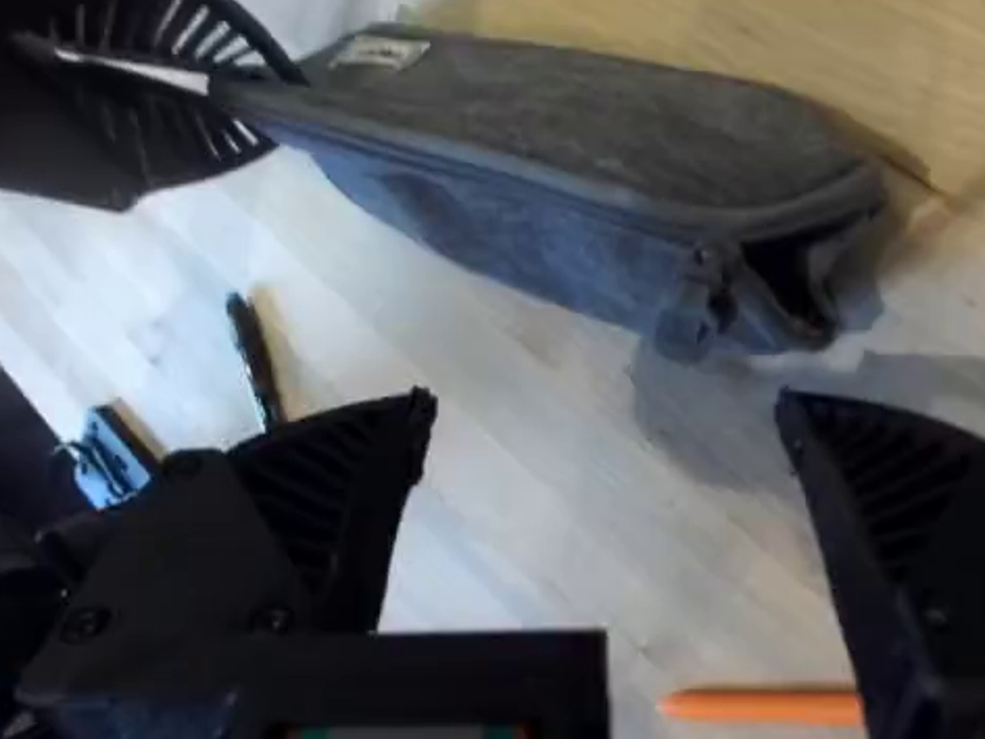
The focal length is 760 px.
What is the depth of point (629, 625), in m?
0.321
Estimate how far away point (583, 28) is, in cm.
28.5
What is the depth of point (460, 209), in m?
0.245
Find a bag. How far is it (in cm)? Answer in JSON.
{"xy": [637, 186], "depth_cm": 19.3}
